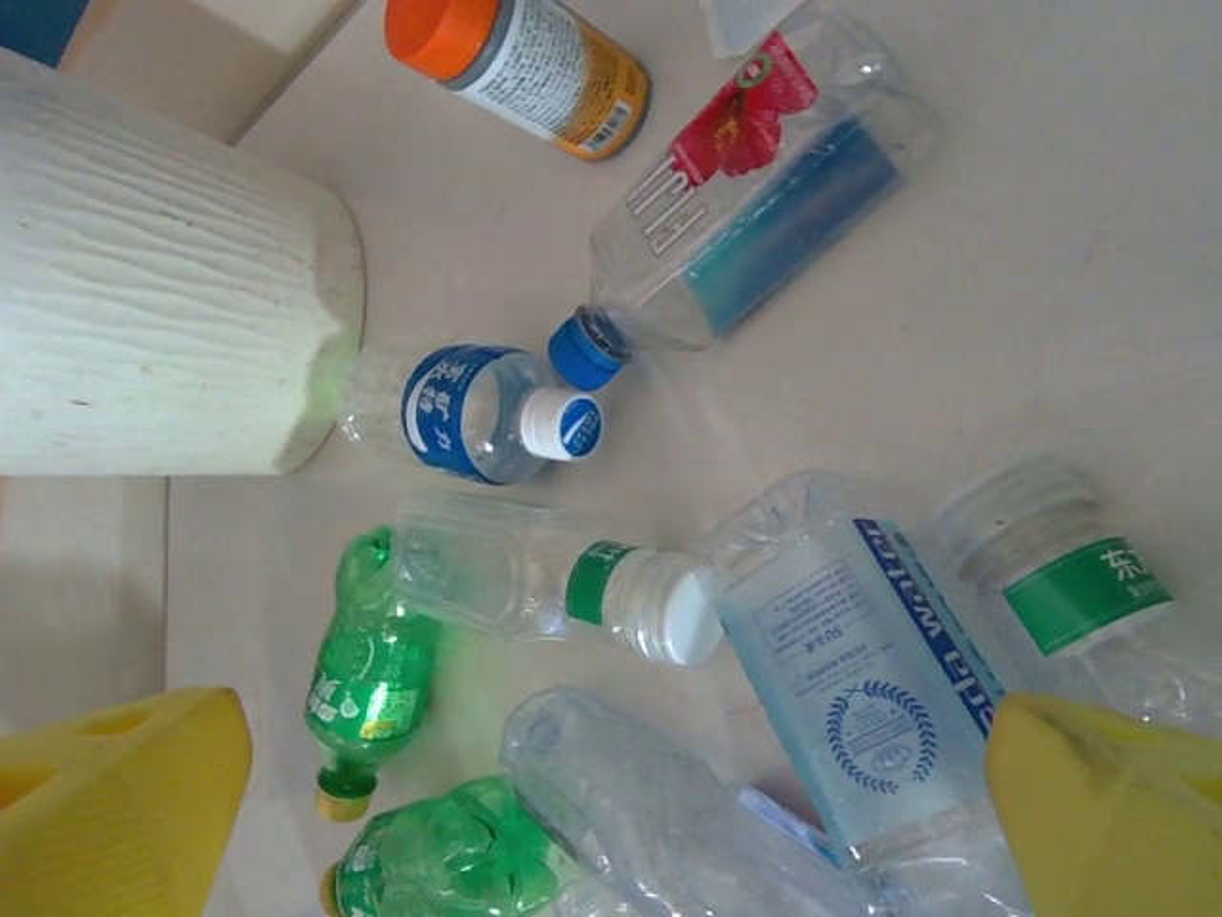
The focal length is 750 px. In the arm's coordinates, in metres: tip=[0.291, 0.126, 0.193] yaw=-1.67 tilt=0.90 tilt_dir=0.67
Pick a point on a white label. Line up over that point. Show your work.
White label: at (531, 85)
Spot straight below the gripper: (971, 637)
Offset right in the picture ≈ -0.147 m
Offset up in the picture ≈ 0.211 m
Picture right, in the arm's axes = (cos(yaw), sin(yaw)) = (cos(-1.67), sin(-1.67)) = (-0.099, -0.995)
Picture up, in the arm's axes = (-sin(yaw), cos(yaw)) = (0.995, -0.099)
Move = offset right * picture right + offset up * picture up = -0.147 * (-0.099, -0.995) + 0.211 * (0.995, -0.099) = (0.224, 0.125) m
Target = tip + move = (0.291, 0.126) + (0.224, 0.125) = (0.515, 0.251) m
Length of the move = sqrt(0.224^2 + 0.125^2) = 0.257 m
Lined up to begin with (within 0.02 m)? 0.257 >= 0.02, so no
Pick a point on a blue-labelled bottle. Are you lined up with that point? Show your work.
Blue-labelled bottle: at (485, 415)
Spot straight below the gripper: (971, 637)
Offset right in the picture ≈ -0.186 m
Offset up in the picture ≈ 0.081 m
Picture right, in the arm's axes = (cos(yaw), sin(yaw)) = (cos(-1.67), sin(-1.67)) = (-0.099, -0.995)
Picture up, in the arm's axes = (-sin(yaw), cos(yaw)) = (0.995, -0.099)
Move = offset right * picture right + offset up * picture up = -0.186 * (-0.099, -0.995) + 0.081 * (0.995, -0.099) = (0.099, 0.177) m
Target = tip + move = (0.291, 0.126) + (0.099, 0.177) = (0.390, 0.303) m
Length of the move = sqrt(0.099^2 + 0.177^2) = 0.203 m
Lined up (within 0.02 m)? 0.203 >= 0.02, so no
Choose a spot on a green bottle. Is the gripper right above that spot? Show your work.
Green bottle: at (367, 702)
Spot straight below the gripper: (971, 637)
Offset right in the picture ≈ -0.283 m
Offset up in the picture ≈ -0.051 m
Picture right, in the arm's axes = (cos(yaw), sin(yaw)) = (cos(-1.67), sin(-1.67)) = (-0.099, -0.995)
Picture up, in the arm's axes = (-sin(yaw), cos(yaw)) = (0.995, -0.099)
Move = offset right * picture right + offset up * picture up = -0.283 * (-0.099, -0.995) + (-0.051) * (0.995, -0.099) = (-0.023, 0.287) m
Target = tip + move = (0.291, 0.126) + (-0.023, 0.287) = (0.268, 0.413) m
Length of the move = sqrt((-0.023)^2 + 0.287^2) = 0.288 m
Lined up (within 0.02 m)? 0.288 >= 0.02, so no
